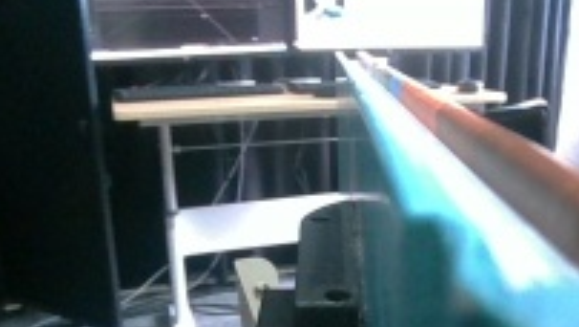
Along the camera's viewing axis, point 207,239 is 196 centimetres out.
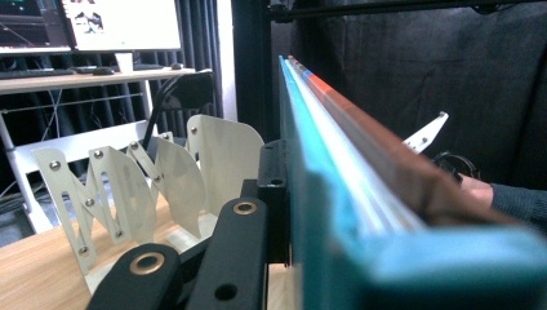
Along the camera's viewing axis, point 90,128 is 186 centimetres out.
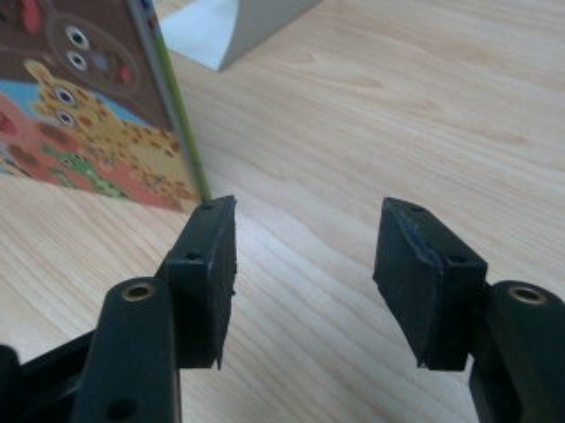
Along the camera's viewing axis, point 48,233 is 18 centimetres out.
